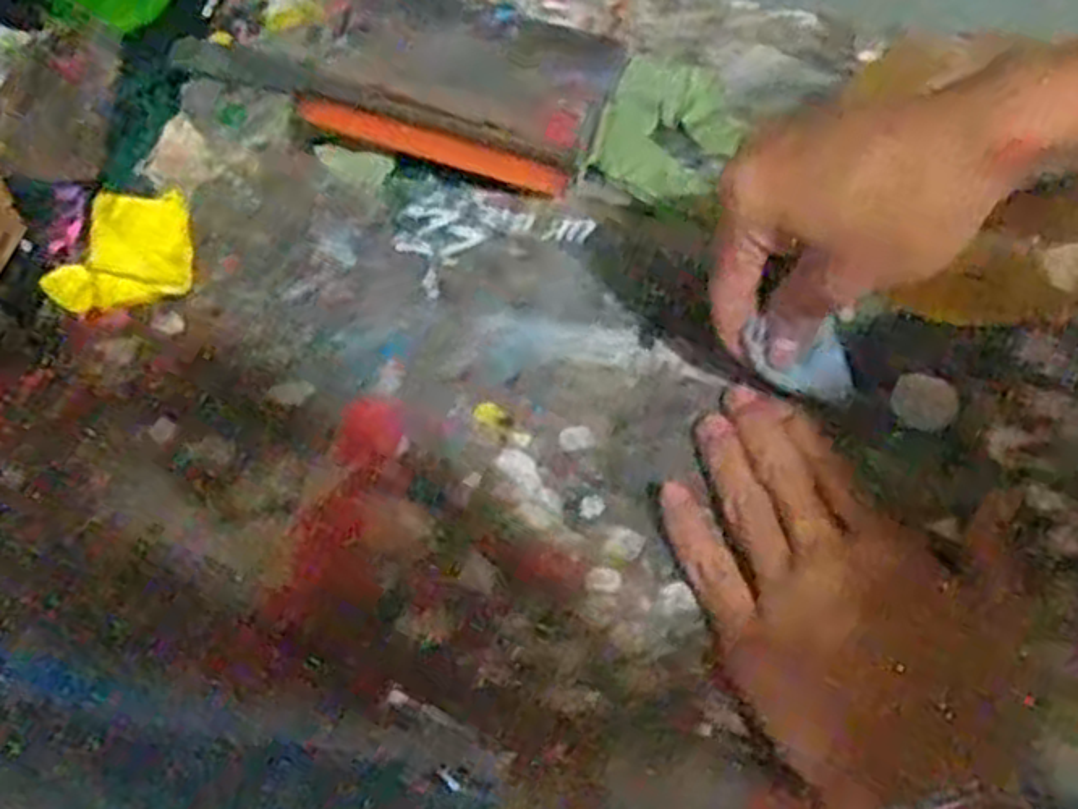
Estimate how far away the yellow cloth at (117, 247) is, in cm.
50.3
